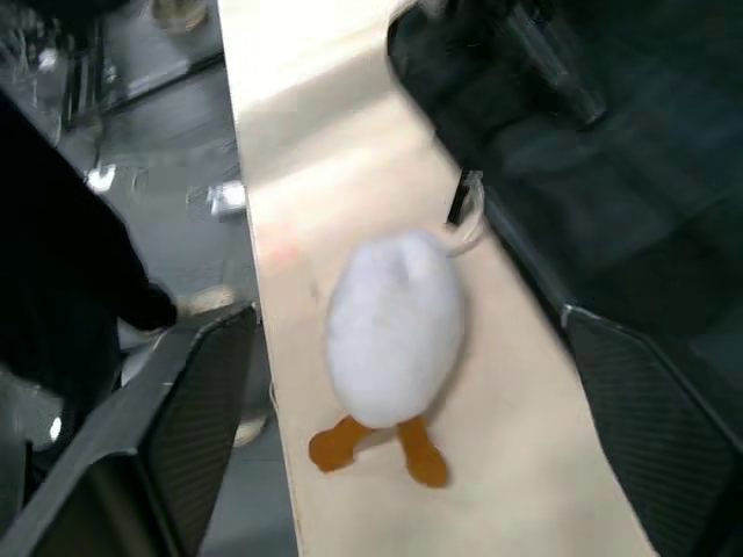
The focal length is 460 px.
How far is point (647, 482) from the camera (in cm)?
7.2
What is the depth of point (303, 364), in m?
0.209
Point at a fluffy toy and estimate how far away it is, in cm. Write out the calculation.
Pixel: (396, 318)
Opposite edges: (328, 345), (454, 362)
Size in the image = √((454 − 328)² + (362 − 345)²) = 127 px
Physical size ≈ 5.6 cm
Distance = focal length × physical size ÷ size in the image = 460 × 5.6 ÷ 127 = 20.3 cm
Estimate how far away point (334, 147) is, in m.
0.274
